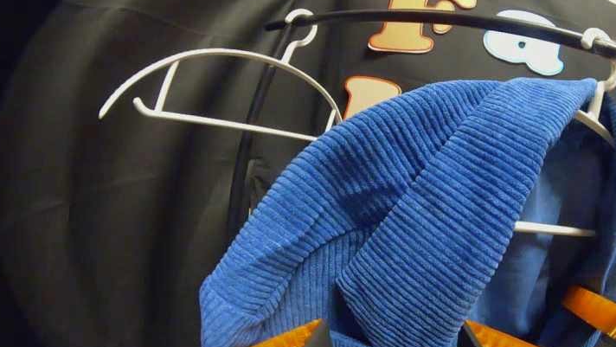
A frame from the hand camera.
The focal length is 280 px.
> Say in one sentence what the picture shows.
A blue ribbed garment hangs on a white hanger from a black rail beside another white hanger, with orange-tipped gripper fingers at the bottom and decorative letters on a dark backdrop.
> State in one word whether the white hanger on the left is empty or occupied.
Empty
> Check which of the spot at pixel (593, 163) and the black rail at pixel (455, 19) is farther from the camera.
The black rail at pixel (455, 19).
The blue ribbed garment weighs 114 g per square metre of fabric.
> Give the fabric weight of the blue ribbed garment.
114 g per square metre
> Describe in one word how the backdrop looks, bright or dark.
Dark
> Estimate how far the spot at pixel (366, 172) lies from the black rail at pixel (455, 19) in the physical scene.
~19.6 cm.
